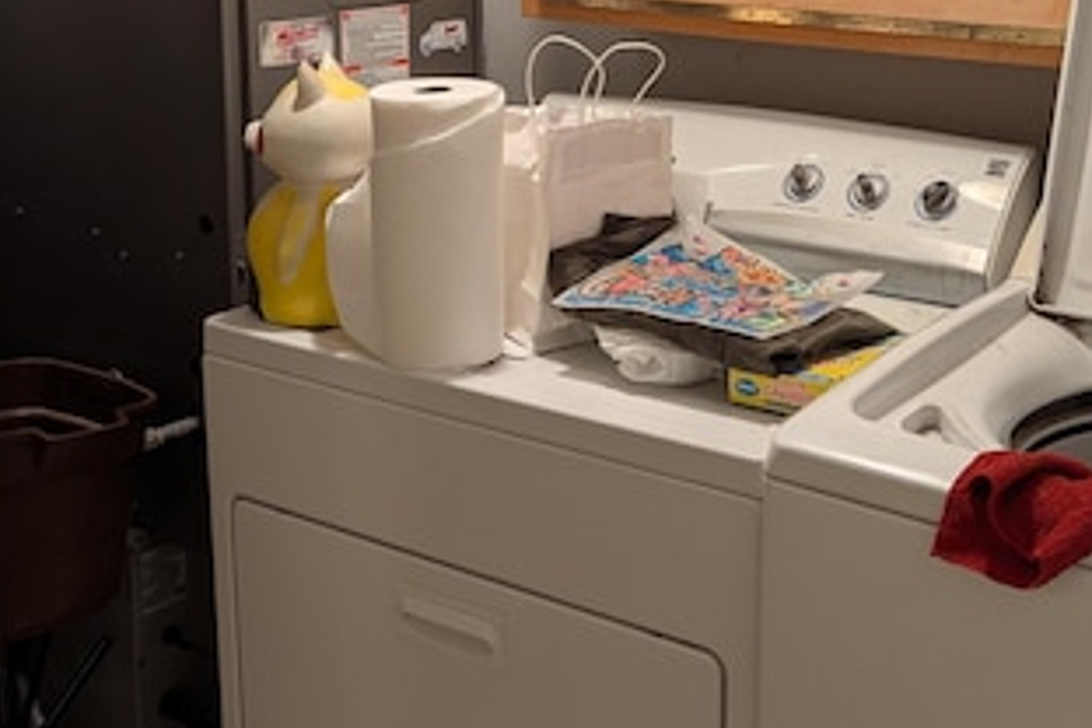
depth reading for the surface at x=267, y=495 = 2.06 meters
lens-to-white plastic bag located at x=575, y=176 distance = 2.04 meters
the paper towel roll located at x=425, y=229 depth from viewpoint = 1.89 meters
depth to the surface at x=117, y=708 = 2.36 meters
